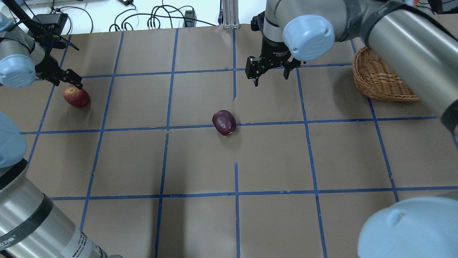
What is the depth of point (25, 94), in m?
0.991
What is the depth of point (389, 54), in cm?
37.5
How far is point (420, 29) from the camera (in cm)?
34.7
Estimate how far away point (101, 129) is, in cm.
90.6
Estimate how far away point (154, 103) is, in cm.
94.3
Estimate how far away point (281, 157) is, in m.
0.828
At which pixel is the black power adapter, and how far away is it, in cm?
(54, 24), 122.6 cm
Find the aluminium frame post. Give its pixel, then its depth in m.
(230, 8), 0.973 m
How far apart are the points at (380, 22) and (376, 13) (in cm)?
2.0
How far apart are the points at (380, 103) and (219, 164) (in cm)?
60.9
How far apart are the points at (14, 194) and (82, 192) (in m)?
0.500
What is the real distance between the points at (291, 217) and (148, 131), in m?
0.558
